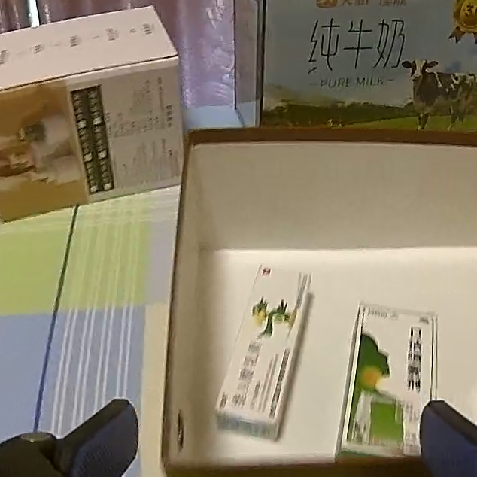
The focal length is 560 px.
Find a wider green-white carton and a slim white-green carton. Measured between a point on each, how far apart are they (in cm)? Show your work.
Wider green-white carton: at (390, 379), depth ≈ 34.6 cm
Slim white-green carton: at (265, 353), depth ≈ 36.2 cm
Gap in the image plane ≈ 8.0 cm
Depth gap = 36.2 - 34.6 = 1.6 cm
Total distance = sqrt(gap in the image plane^2 + depth gap^2) = sqrt(8.0^2 + 1.6^2) = 8.2 cm
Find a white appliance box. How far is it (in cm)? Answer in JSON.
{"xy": [70, 120], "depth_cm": 42.8}
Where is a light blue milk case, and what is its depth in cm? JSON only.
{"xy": [386, 44], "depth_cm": 47.1}
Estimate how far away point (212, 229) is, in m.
0.44
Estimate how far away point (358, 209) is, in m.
0.44
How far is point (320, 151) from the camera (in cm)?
39.6
